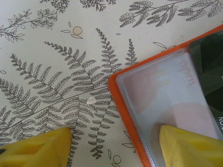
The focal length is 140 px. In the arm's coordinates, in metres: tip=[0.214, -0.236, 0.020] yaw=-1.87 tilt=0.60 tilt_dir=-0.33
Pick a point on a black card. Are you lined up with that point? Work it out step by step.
Black card: at (209, 66)
Spot straight below the gripper: (114, 131)
Error right in the picture ≈ 0.068 m
Error up in the picture ≈ 0.046 m
Picture right, in the arm's axes = (cos(yaw), sin(yaw)) = (cos(-1.87), sin(-1.87)) = (-0.295, -0.956)
Picture up, in the arm's axes = (-sin(yaw), cos(yaw)) = (0.956, -0.295)
Move = error right × picture right + error up × picture up = 0.068 × (-0.295, -0.956) + 0.046 × (0.956, -0.295) = (0.024, -0.079) m
Goal = tip + move = (0.214, -0.236) + (0.024, -0.079) = (0.238, -0.315) m
Distance to move = √(0.024² + (-0.079)²) = 0.083 m
Lined up (within 0.02 m)? 0.083 ≥ 0.02, so no
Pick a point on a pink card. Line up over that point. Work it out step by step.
Pink card: at (167, 101)
Spot straight below the gripper: (114, 131)
Error right in the picture ≈ 0.038 m
Error up in the picture ≈ 0.022 m
Picture right, in the arm's axes = (cos(yaw), sin(yaw)) = (cos(-1.87), sin(-1.87)) = (-0.295, -0.956)
Picture up, in the arm's axes = (-sin(yaw), cos(yaw)) = (0.956, -0.295)
Move = error right × picture right + error up × picture up = 0.038 × (-0.295, -0.956) + 0.022 × (0.956, -0.295) = (0.010, -0.043) m
Goal = tip + move = (0.214, -0.236) + (0.010, -0.043) = (0.224, -0.279) m
Distance to move = √(0.010² + (-0.043)²) = 0.044 m
Already lined up (within 0.02 m)? 0.044 ≥ 0.02, so no
